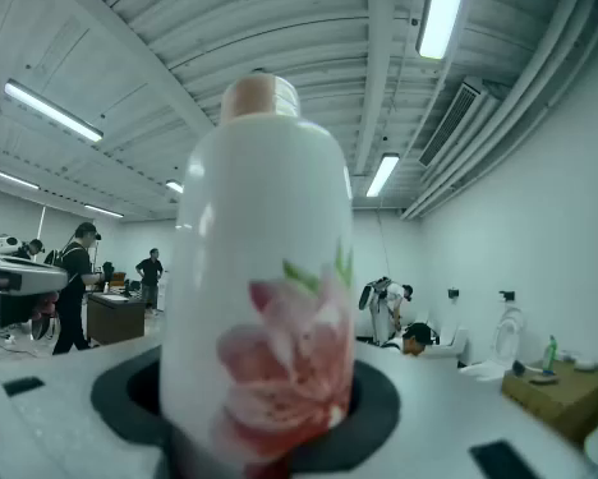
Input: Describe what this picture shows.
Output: A white bottle with a pink flower printed on it stands close to the camera in a large white room, where several people are working in the background.
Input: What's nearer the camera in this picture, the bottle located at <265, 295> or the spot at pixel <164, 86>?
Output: The closer one is the bottle located at <265, 295>.
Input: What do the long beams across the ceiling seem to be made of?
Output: They seem to be made of metal painted a light colour.
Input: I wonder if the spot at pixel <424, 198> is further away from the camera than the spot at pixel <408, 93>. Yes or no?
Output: Yes
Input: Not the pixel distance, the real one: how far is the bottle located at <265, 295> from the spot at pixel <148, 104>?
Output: approx 2.29 m
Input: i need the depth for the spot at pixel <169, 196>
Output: 3.18 m or so.
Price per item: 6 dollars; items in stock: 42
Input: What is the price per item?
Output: The price per item is 6 dollars.
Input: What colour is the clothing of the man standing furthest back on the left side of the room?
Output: Dark, close to black
